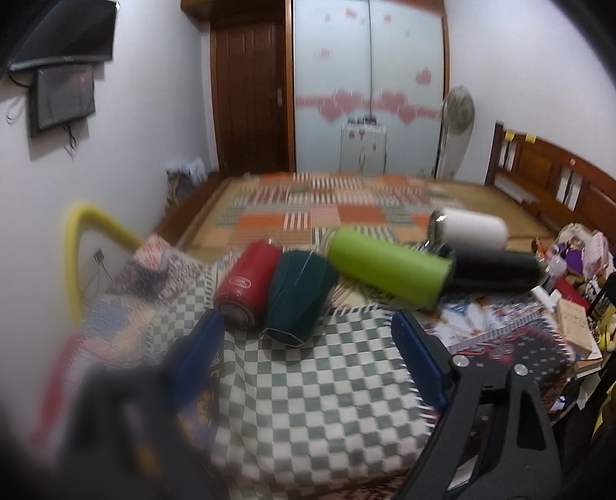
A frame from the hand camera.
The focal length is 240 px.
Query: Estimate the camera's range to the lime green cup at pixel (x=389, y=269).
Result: Approximately 10.5 inches
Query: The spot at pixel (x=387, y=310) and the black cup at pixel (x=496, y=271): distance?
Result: Approximately 6.6 inches
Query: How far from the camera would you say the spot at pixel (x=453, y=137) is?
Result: Approximately 69.7 inches
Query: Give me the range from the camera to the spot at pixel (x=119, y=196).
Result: Approximately 40.5 inches
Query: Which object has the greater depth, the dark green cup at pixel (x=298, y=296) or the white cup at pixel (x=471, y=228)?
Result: The white cup
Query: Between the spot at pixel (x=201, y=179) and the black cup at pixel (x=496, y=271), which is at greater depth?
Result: The spot at pixel (x=201, y=179)
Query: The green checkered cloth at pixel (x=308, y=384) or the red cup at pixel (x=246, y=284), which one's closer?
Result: The green checkered cloth
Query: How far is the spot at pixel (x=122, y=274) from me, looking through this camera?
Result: Approximately 17.4 inches
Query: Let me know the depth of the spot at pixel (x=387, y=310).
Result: Approximately 10.6 inches
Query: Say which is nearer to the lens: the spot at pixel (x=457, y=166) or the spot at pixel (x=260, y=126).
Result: The spot at pixel (x=457, y=166)
